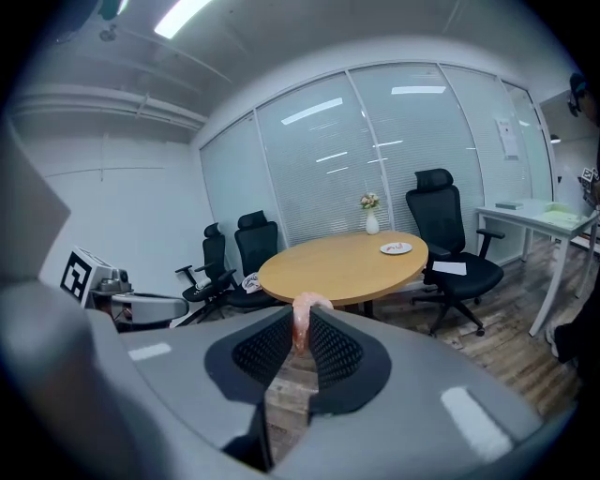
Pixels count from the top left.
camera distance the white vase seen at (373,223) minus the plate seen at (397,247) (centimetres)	35.3
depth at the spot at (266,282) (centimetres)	62.5
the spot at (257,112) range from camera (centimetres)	126.0
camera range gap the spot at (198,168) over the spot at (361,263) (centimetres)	113.4
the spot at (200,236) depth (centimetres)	176.9
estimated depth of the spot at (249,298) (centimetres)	104.9
